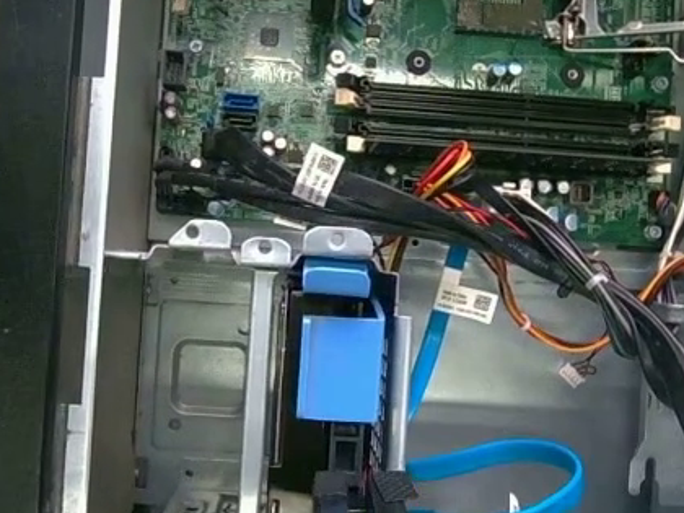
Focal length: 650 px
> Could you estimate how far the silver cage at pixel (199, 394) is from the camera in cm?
31.4
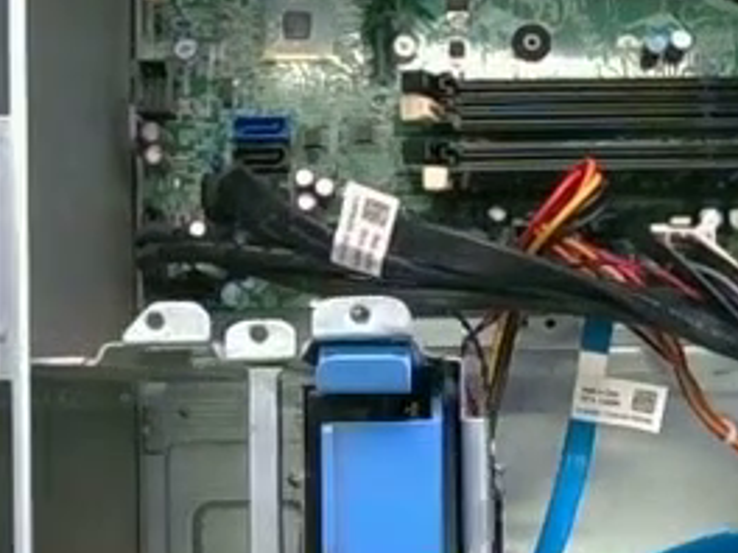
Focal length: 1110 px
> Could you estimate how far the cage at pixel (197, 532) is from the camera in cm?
35.2
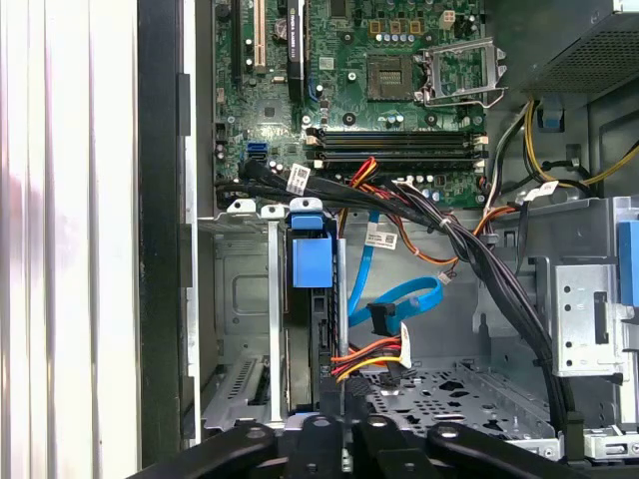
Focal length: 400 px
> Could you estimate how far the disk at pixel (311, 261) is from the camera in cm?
21.4
